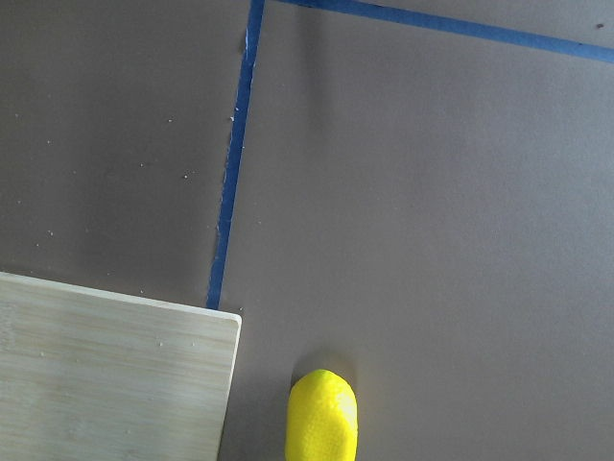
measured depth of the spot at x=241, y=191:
341 mm
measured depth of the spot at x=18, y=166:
335 mm
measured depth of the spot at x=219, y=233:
344 mm
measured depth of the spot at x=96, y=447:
342 mm
